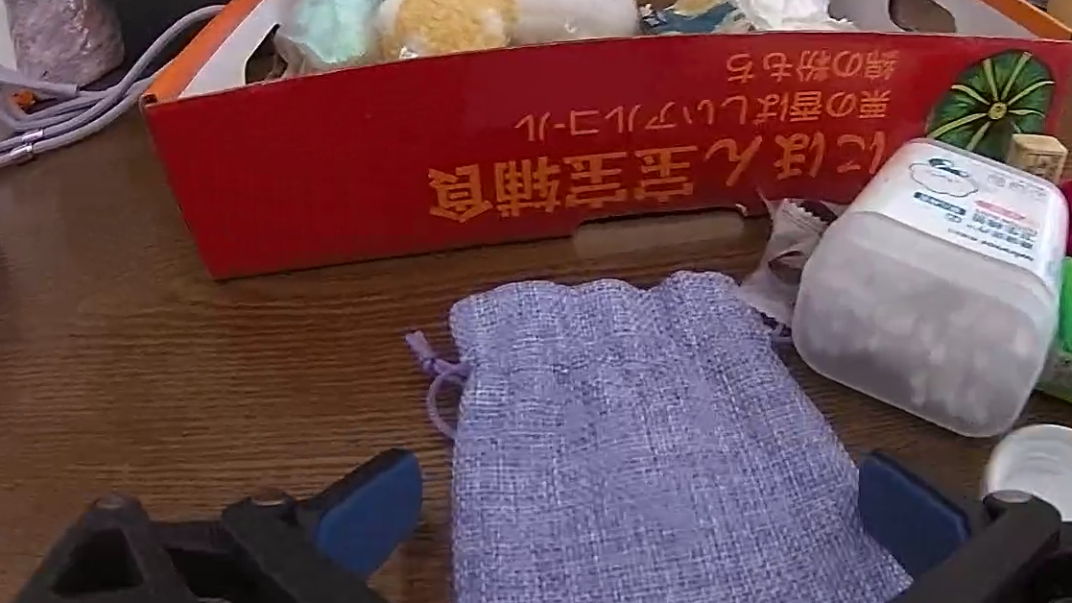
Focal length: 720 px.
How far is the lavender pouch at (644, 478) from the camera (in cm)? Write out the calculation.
True size ~ 8.9 cm
Edge pixels: (452, 502), (845, 454)
Apparent size = sqrt((845 - 452)**2 + (502 - 454)**2) = 396 px
Distance from the camera = focal length * true size / apparent size = 720 * 8.9 / 396 = 16.2 cm
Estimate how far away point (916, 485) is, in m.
0.110
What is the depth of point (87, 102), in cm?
34.1
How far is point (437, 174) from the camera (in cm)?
21.0
